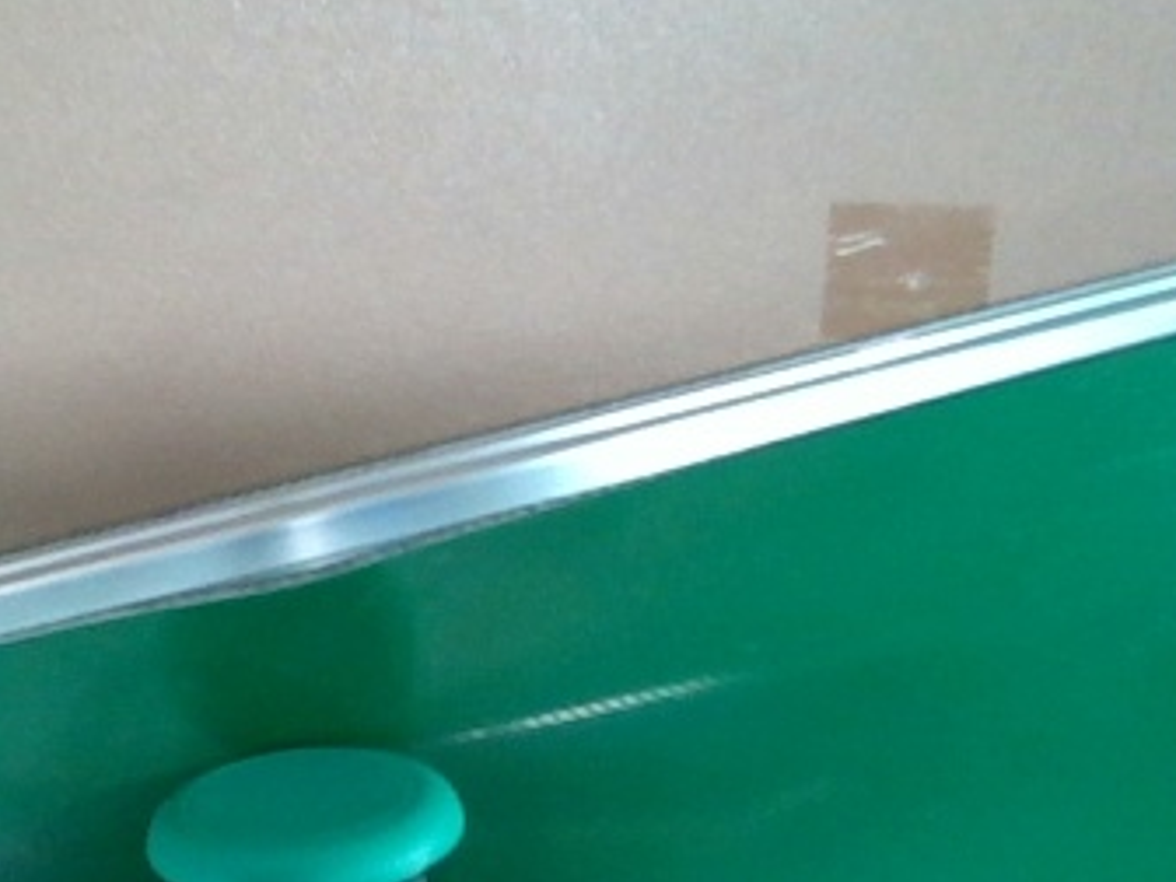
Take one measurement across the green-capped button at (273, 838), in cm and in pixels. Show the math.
Actual span ≈ 3.8 cm
Edge pixels: (148, 838), (460, 838)
Span in the image = 460 - 148 = 312 px
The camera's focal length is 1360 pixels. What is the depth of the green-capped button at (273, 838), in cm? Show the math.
Depth = focal length · actual span / span in the image = 1360 · 3.8 / 312 = 16.6 cm
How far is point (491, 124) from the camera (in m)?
0.23
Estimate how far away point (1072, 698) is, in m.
0.18
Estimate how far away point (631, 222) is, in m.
0.23
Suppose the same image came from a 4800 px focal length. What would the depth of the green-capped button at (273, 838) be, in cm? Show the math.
Depth = focal length · actual span / span in the image = 4800 · 3.8 / 312 = 58.5 cm
